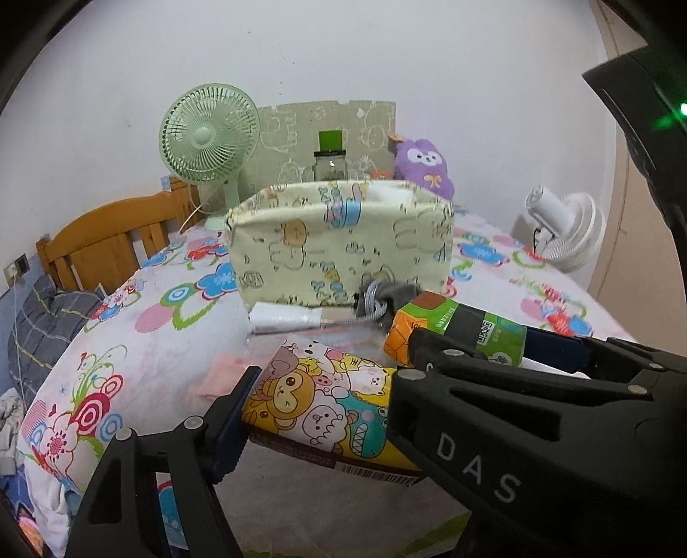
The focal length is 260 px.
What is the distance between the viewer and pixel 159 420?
0.14m

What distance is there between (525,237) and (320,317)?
3.016 feet

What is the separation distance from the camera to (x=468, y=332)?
122 mm

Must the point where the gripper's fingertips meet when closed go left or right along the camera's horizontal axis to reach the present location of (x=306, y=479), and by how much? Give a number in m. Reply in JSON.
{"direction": "left", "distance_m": 0.021}

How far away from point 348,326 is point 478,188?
72.7cm

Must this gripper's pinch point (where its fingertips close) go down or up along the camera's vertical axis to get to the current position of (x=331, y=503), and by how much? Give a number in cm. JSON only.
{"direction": "down", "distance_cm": 6.9}

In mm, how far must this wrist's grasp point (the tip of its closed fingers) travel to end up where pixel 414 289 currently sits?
88

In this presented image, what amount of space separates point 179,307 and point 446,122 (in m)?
0.77

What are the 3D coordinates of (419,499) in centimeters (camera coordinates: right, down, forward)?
(3.8, 10.2, 10.4)

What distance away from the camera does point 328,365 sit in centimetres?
10.8

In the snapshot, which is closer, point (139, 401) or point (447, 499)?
point (447, 499)

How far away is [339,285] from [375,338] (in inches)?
2.24

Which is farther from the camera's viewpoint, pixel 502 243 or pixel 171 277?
pixel 502 243

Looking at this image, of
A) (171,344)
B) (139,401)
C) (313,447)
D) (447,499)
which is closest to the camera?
(313,447)

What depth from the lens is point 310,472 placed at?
0.12m

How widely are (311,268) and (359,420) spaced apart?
156 millimetres

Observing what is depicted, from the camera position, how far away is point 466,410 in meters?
0.05

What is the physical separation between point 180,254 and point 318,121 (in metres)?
0.47

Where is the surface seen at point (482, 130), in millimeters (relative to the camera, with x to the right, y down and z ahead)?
(406, -505, 592)

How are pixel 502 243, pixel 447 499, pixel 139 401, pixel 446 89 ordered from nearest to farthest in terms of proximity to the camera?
pixel 447 499
pixel 139 401
pixel 502 243
pixel 446 89

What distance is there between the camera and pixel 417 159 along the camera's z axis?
21.85 inches

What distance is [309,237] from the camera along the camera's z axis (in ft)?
0.68

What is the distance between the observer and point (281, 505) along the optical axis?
0.10 metres

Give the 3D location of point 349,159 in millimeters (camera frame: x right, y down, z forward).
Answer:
(8, -373, 633)

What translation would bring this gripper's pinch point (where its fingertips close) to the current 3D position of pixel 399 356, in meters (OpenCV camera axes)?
(0.029, -0.005, 0.005)

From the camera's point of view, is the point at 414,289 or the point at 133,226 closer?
the point at 414,289

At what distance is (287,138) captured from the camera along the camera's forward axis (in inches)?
23.12
